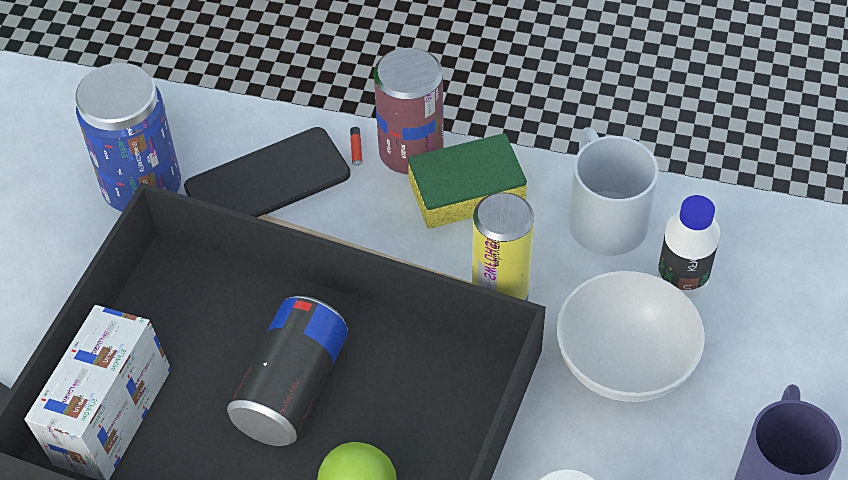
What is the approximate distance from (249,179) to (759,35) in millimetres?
1270

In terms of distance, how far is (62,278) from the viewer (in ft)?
4.54

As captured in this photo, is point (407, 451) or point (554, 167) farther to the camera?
point (554, 167)

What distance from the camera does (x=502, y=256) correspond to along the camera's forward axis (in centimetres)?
125.5

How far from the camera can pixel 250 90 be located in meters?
2.38

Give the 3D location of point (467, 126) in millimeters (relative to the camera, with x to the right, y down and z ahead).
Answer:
(70, -183, 2325)

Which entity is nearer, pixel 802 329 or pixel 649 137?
pixel 802 329

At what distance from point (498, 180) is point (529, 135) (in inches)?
36.48

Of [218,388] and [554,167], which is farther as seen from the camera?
[554,167]

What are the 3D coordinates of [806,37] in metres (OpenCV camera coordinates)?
(0.645, -0.341, 2.427)

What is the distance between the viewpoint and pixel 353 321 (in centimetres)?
134.5

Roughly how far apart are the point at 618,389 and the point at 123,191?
509 mm

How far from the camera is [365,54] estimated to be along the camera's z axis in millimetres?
2422

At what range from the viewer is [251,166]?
1450 mm

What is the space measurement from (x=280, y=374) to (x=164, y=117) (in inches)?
11.41

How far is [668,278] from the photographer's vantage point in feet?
4.41

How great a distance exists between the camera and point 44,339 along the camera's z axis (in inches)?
49.39
